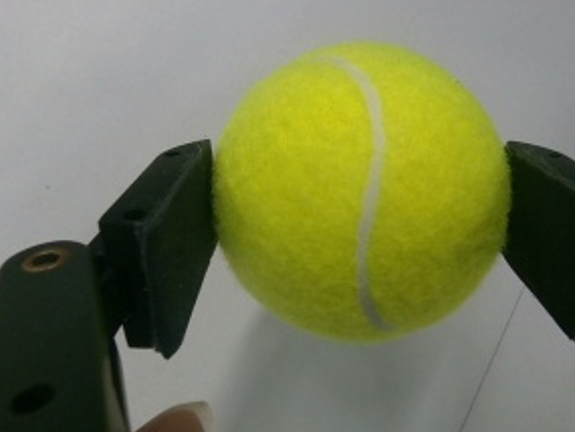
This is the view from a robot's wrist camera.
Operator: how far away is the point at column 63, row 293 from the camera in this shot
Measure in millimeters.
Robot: 70 mm
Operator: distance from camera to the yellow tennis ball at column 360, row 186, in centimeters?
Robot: 7.8 cm
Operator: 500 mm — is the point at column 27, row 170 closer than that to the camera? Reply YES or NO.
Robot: YES
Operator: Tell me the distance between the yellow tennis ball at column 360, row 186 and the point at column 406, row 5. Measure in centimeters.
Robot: 19.1 cm
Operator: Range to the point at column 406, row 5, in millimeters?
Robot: 227 mm
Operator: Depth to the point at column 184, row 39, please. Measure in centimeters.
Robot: 21.7 cm
